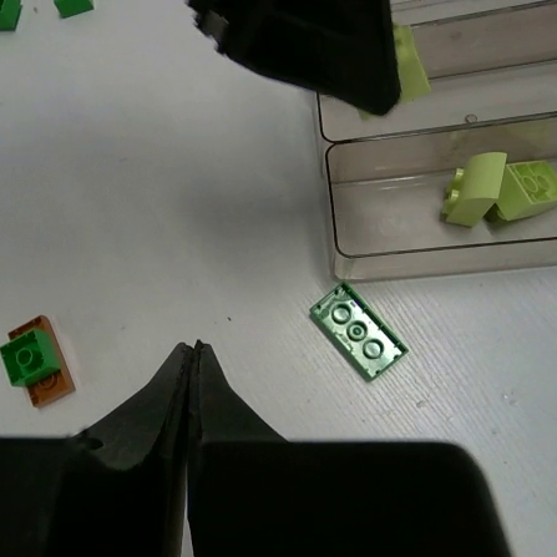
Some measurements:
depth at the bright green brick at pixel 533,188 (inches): 12.5
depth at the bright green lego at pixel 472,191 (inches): 12.1
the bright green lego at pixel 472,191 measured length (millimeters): 51
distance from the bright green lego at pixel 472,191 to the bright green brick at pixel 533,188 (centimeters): 4.7
